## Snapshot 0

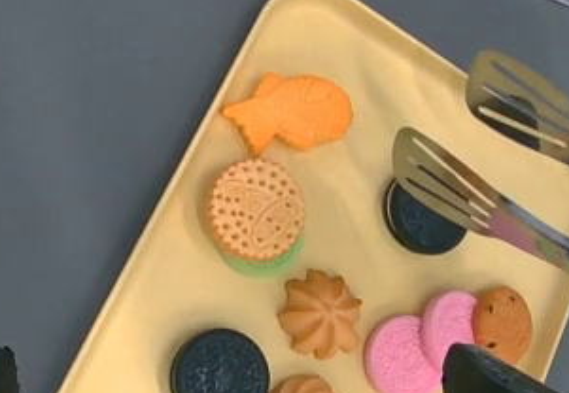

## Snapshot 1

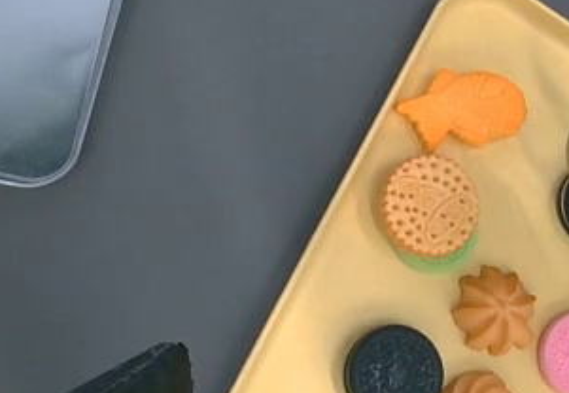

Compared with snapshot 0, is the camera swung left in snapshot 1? yes
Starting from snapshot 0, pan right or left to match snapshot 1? left
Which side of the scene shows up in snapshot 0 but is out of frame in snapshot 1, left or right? right
